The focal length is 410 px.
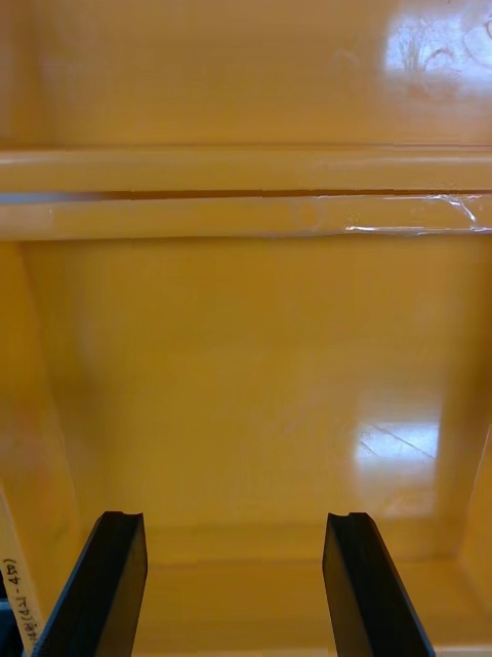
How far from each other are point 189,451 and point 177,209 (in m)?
0.182

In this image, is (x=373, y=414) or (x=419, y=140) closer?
(x=419, y=140)

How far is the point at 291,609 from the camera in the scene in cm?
30.0

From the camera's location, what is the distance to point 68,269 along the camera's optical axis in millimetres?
234

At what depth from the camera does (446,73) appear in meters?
0.205

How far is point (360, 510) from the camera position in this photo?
0.313 meters

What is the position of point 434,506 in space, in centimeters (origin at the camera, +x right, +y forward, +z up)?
(15.4, 31.4, -14.0)

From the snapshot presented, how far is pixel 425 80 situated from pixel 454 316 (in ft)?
0.447

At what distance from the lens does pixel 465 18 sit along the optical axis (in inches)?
7.73

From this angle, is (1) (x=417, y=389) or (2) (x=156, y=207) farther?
(1) (x=417, y=389)

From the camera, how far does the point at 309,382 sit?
10.56 inches

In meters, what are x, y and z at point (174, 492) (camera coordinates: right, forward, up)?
(-0.046, 0.299, -0.122)

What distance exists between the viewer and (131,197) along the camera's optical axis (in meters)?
0.161

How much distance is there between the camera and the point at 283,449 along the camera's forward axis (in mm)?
288

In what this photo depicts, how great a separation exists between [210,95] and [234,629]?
0.344m

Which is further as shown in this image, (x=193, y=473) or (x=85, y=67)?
(x=193, y=473)

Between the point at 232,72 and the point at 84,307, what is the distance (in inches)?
5.99

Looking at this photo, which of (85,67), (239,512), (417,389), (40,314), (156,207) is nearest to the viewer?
(156,207)

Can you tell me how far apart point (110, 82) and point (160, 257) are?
0.297ft

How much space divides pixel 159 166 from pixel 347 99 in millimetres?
115

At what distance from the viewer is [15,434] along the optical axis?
0.225m

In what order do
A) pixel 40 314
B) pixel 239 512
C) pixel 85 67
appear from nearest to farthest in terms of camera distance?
1. pixel 85 67
2. pixel 40 314
3. pixel 239 512

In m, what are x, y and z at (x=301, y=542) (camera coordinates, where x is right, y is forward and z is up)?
(0.052, 0.323, -0.172)
